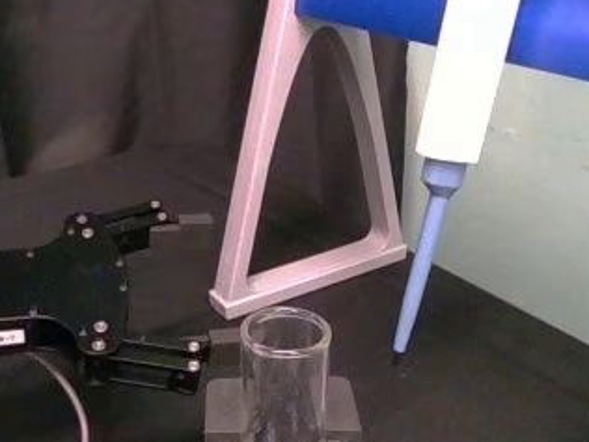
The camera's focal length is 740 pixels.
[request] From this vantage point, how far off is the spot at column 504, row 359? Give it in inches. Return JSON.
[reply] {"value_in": 19.7}
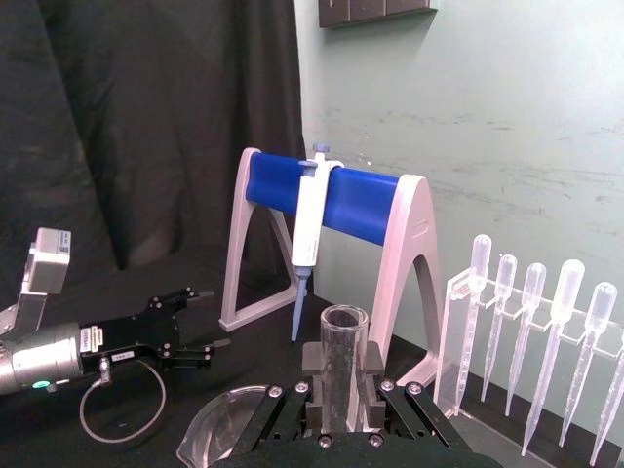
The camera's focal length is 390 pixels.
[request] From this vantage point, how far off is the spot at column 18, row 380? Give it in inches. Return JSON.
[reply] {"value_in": 14.2}
